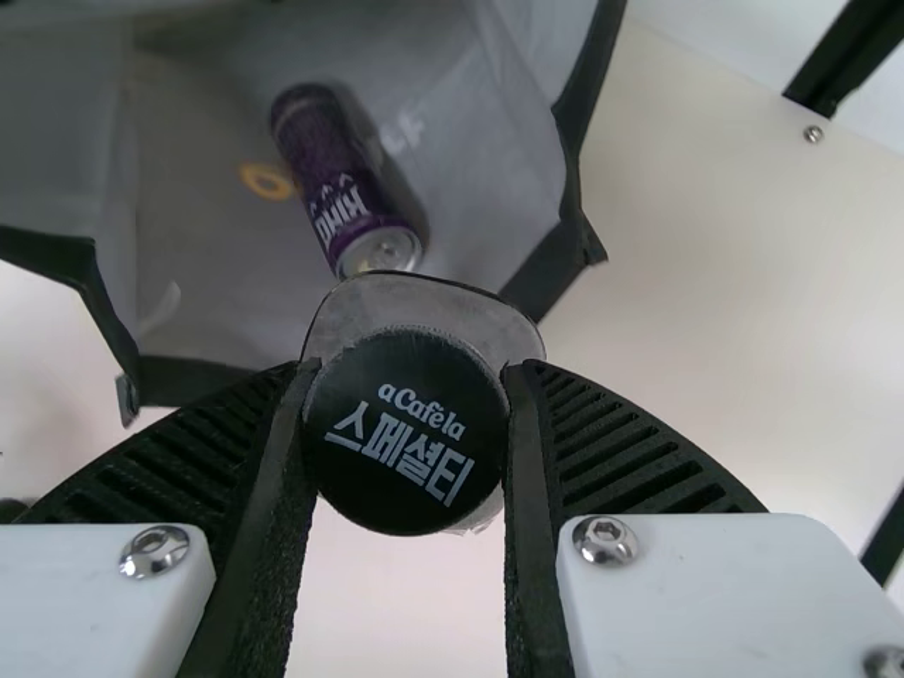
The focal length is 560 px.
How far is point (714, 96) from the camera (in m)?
0.427
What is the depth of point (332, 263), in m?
0.330
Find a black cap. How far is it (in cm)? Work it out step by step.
Pixel: (406, 423)
Edges: (405, 328), (405, 534)
Size in the image = 534 - 328 = 206 px
Real size ~ 3.7 cm
Distance from the camera = focal length * real size / size in the image = 560 * 3.7 / 206 = 10.1 cm
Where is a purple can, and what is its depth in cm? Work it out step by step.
Pixel: (362, 232)
Edges: (304, 202), (370, 169)
Size in the image = sqrt((370 - 304)**2 + (202 - 169)**2) = 74 px
Real size ~ 4.6 cm
Distance from the camera = focal length * real size / size in the image = 560 * 4.6 / 74 = 34.8 cm
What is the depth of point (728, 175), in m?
0.409
